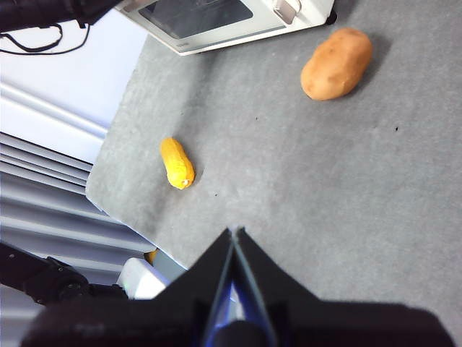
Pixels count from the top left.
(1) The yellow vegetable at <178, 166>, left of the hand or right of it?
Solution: That's left.
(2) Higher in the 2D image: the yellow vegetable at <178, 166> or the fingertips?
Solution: In the 2D image, the yellow vegetable at <178, 166> appears higher than the fingertips.
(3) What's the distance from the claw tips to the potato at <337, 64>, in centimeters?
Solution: It measures 30.0 cm.
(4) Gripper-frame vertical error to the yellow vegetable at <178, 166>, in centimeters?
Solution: It's 11.7 cm down in the gripper's frame.
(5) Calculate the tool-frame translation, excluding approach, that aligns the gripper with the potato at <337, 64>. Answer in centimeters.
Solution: You'd move 11.4 cm right and 5.2 cm up.
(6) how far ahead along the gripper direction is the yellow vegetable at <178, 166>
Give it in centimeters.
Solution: 40.0 cm in the pointing direction.
